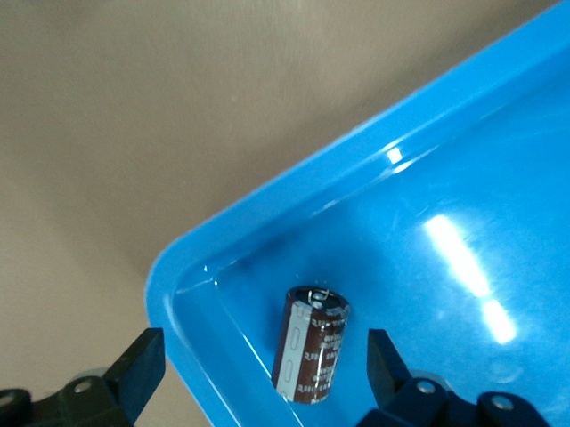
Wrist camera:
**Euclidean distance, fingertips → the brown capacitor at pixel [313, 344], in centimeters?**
2.8

